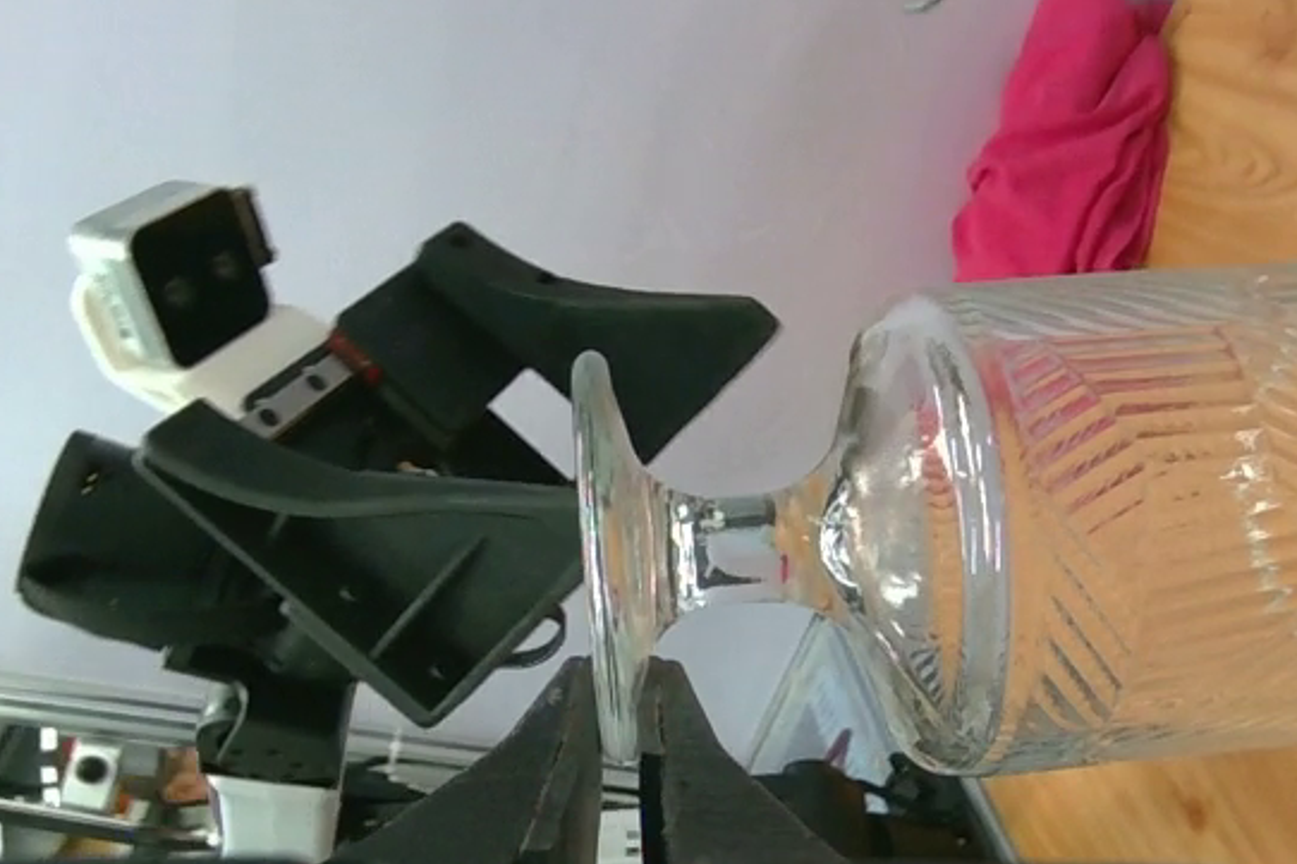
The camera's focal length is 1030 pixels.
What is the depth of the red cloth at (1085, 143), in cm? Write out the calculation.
Real span ≈ 10.0 cm
Edge pixels: (1000, 126), (1164, 159)
Span in the image = sqrt((1164 - 1000)^2 + (159 - 126)^2) = 167 px
Depth = focal length * real span / span in the image = 1030 * 10.0 / 167 = 61.7 cm
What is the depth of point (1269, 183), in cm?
51.0
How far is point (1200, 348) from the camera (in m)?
0.117
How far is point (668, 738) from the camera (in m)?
0.108
